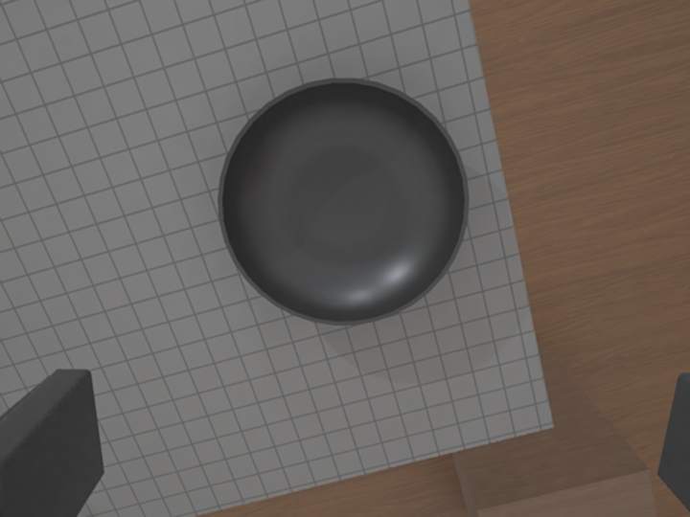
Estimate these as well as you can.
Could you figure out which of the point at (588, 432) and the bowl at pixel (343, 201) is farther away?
The point at (588, 432).
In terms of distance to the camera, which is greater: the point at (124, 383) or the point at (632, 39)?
The point at (632, 39).
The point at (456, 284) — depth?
16.1 in.
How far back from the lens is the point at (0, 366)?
16.7 in.
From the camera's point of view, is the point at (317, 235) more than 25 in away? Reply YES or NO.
NO.
